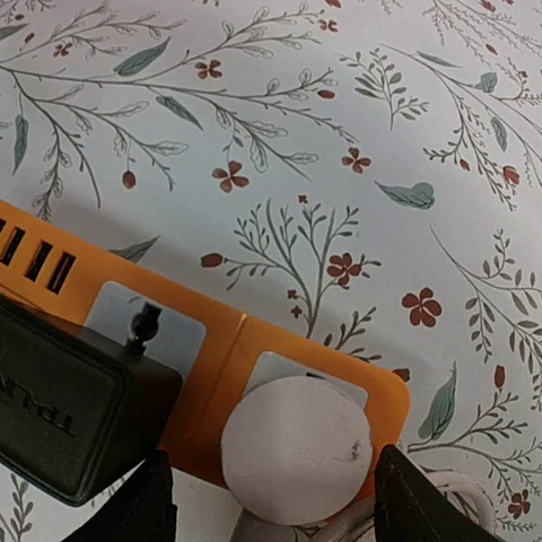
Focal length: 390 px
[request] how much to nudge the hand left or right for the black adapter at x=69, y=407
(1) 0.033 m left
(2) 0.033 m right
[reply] 1
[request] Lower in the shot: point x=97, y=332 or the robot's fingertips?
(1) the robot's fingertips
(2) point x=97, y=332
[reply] 1
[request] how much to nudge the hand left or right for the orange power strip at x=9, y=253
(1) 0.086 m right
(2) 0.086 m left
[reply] 2
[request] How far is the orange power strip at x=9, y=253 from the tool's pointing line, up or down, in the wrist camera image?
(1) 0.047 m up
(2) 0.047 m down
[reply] 1
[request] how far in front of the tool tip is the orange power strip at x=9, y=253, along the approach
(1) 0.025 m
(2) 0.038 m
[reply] 2
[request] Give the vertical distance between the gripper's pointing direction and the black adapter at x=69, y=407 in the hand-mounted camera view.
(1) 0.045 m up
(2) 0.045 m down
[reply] 1
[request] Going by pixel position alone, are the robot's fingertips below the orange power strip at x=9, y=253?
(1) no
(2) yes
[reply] 2
